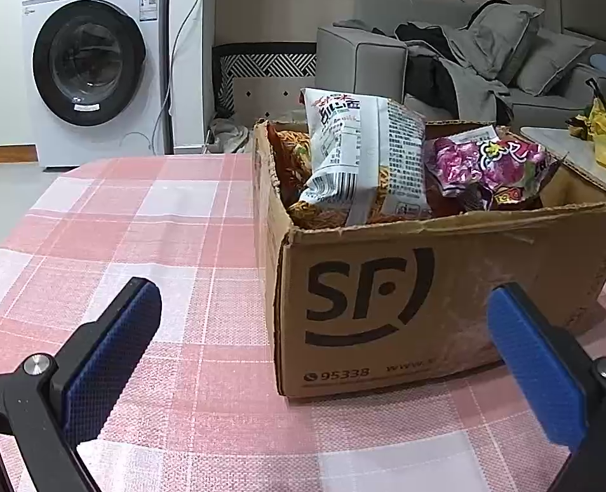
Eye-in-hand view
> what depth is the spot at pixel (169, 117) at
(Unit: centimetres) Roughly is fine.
Depth: 181 cm.
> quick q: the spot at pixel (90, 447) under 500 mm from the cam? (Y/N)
Y
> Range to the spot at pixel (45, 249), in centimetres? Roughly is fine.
It's 40 cm away.
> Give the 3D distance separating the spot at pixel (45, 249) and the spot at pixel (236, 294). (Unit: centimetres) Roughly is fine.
The distance is about 25 cm.
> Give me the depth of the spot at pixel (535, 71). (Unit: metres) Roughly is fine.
The depth is 2.17 m.
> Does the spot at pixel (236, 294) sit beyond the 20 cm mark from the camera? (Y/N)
Y
